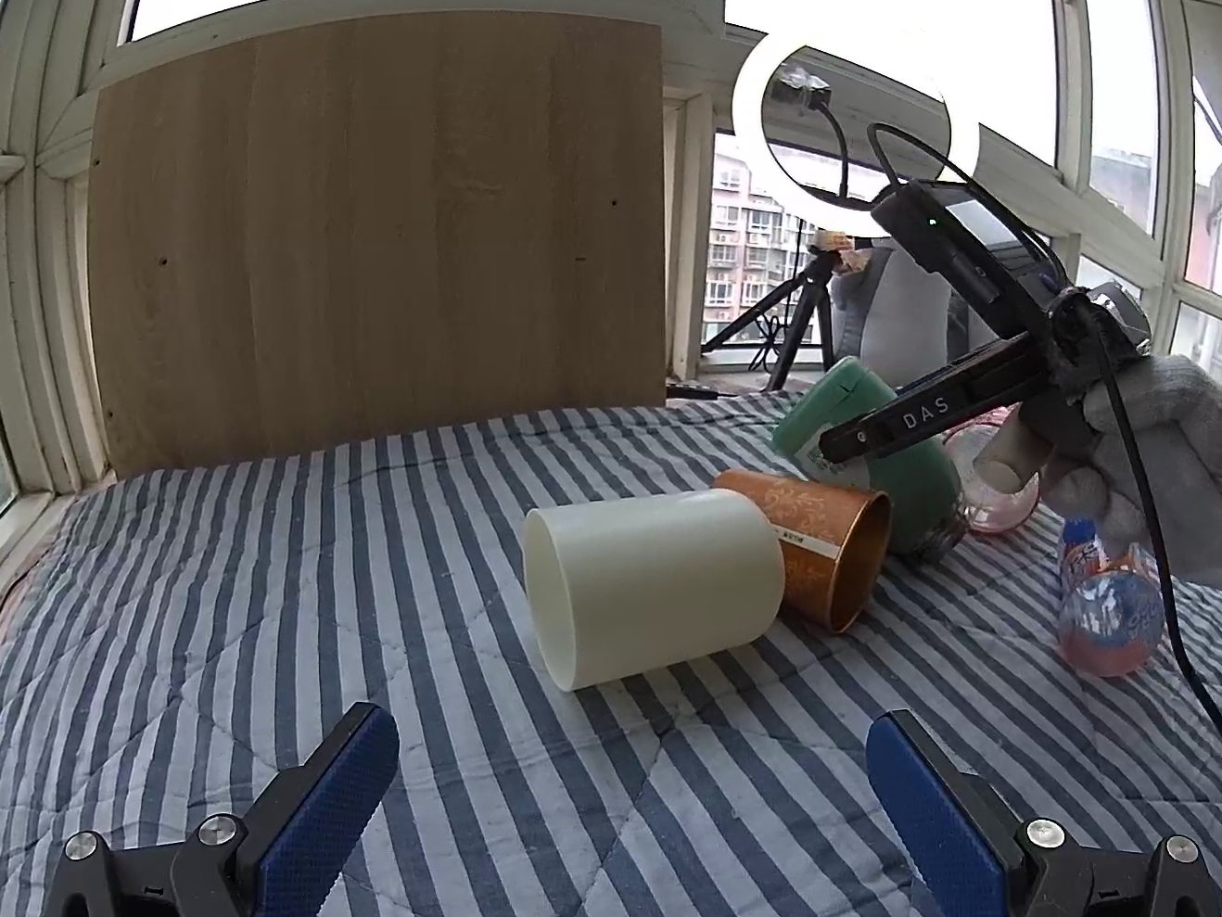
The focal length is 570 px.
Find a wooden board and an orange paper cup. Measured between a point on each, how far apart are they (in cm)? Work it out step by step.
Wooden board: pixel (370, 227), depth ≈ 39.1 cm
Orange paper cup: pixel (833, 528), depth ≈ 24.6 cm
Offset across the image ≈ 40.3 cm
Depth offset = 39.1 − 24.6 = 14.5 cm
Total distance = √(offset across the image² + depth offset²) = √(40.3² + 14.5²) = 42.8 cm
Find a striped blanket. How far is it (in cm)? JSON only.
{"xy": [654, 884], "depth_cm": 16.1}
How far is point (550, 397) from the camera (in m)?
0.514
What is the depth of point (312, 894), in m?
0.065
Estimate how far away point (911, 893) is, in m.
0.153
